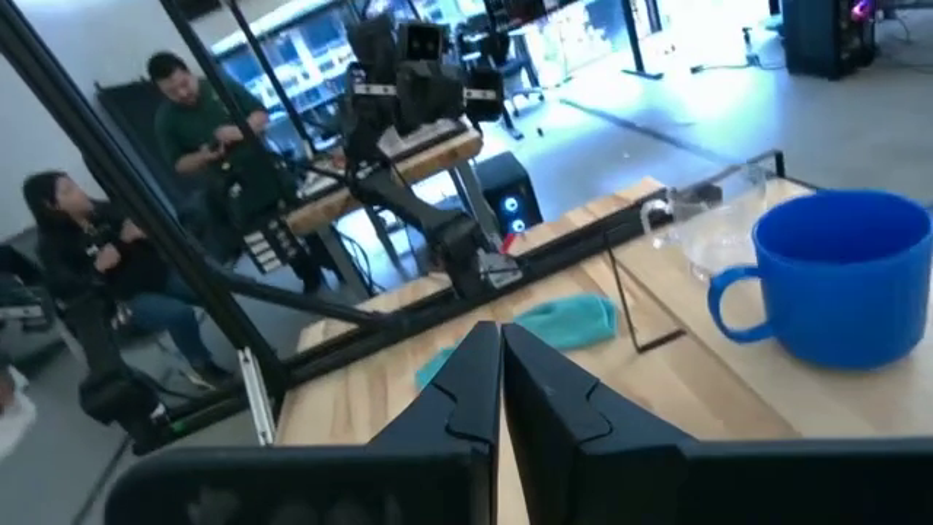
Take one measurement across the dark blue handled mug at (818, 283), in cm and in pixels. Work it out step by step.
Physical size: about 11.1 cm
Opposite edges: (811, 362), (827, 191)
Apparent size = sqrt((827 - 811)^2 + (362 - 191)^2) = 172 px
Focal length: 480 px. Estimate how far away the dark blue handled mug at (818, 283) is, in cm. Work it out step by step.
Depth = focal length * physical size / apparent size = 480 * 11.1 / 172 = 31.0 cm
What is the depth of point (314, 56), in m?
4.01
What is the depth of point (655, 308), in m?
0.63
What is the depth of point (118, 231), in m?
2.45
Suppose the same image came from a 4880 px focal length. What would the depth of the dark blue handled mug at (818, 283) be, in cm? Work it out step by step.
Depth = focal length * physical size / apparent size = 4880 * 11.1 / 172 = 314.9 cm
